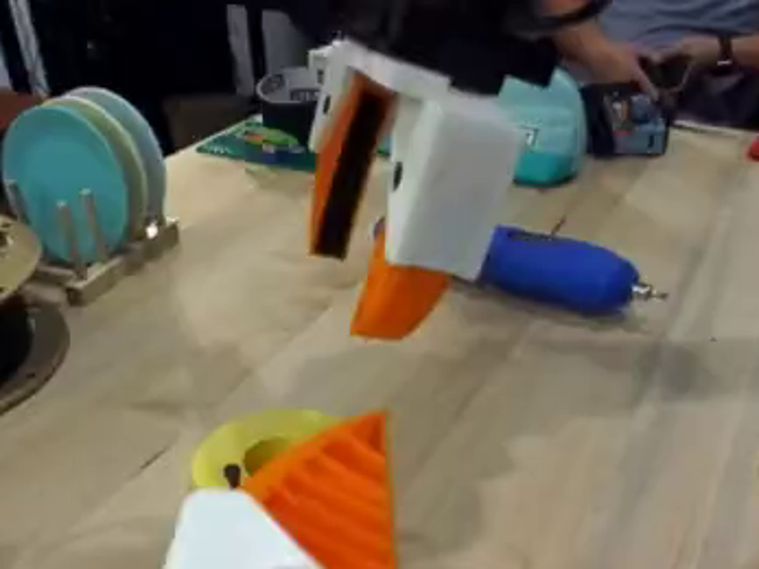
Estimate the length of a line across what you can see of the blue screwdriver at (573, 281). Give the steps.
Actual size ≈ 4.6 cm
Endpoints: (566, 307), (584, 242)
Size in the image = sqrt((584 - 566)^2 + (307 - 242)^2) = 67 px
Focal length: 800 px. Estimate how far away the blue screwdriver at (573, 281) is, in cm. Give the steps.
Distance = focal length * actual size / size in the image = 800 * 4.6 / 67 = 54.9 cm
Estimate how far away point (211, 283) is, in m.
0.612
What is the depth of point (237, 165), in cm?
82.4
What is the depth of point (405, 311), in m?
0.283
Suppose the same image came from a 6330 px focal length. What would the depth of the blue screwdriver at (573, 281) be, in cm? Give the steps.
Distance = focal length * actual size / size in the image = 6330 * 4.6 / 67 = 434.6 cm
